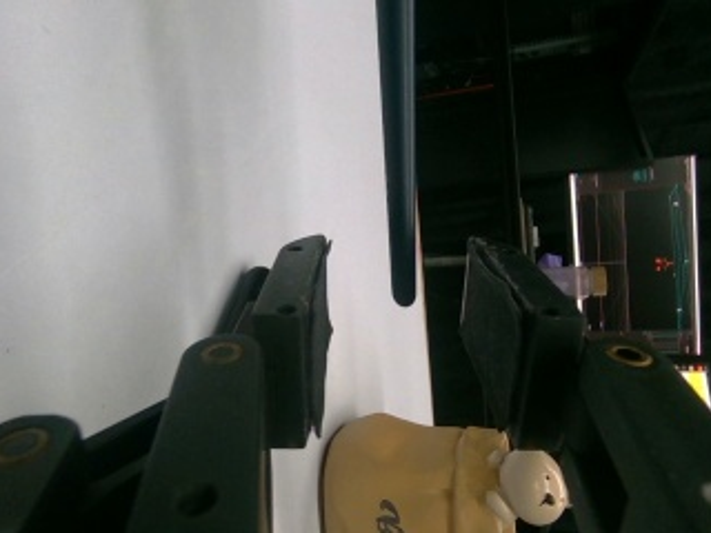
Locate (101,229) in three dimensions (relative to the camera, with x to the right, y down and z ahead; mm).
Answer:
(-63, -9, 119)

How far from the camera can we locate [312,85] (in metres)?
0.24

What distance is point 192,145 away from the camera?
0.15 meters

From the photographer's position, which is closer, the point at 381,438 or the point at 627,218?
the point at 381,438

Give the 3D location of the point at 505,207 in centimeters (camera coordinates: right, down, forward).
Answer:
(34.0, -13.3, 108.7)

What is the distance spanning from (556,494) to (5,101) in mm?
206

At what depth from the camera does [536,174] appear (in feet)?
4.96

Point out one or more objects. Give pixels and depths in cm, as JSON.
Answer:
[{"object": "cup", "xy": [412, 476], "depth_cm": 20.1}]

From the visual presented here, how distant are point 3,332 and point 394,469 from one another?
0.16 meters

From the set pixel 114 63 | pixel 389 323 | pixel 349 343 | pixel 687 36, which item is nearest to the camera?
pixel 114 63

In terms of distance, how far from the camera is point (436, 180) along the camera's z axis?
1639 mm

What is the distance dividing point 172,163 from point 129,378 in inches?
2.49

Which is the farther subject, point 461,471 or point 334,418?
point 334,418

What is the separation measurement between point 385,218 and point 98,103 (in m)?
0.24

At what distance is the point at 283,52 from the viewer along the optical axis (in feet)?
0.70

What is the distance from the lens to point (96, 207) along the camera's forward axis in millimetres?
118

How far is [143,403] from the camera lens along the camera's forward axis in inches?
5.03

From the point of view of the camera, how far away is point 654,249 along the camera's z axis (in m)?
1.43
